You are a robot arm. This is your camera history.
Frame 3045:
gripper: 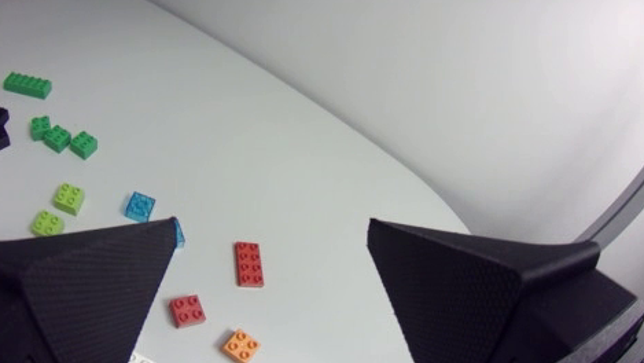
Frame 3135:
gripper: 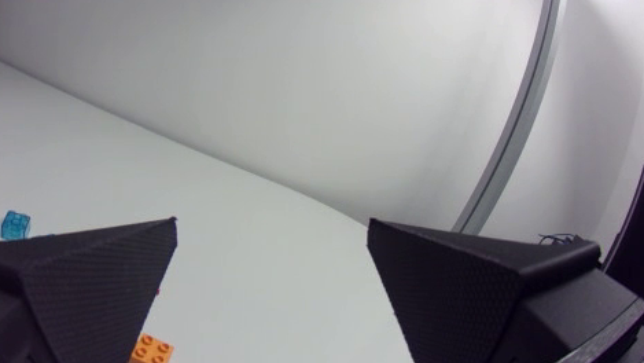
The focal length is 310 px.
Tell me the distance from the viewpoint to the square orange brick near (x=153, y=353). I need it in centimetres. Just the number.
21.0
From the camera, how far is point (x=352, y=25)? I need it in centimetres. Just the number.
72.0
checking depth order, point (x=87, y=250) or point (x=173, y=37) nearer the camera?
point (x=87, y=250)
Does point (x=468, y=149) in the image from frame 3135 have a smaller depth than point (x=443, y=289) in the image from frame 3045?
No.
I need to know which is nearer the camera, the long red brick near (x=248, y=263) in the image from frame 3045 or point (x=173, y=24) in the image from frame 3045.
long red brick near (x=248, y=263) in the image from frame 3045
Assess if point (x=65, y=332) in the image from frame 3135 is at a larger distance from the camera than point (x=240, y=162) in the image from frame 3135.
No.
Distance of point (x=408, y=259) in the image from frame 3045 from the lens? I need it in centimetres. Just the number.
9.4
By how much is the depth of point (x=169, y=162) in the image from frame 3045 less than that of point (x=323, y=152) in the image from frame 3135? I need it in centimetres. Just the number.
39.7
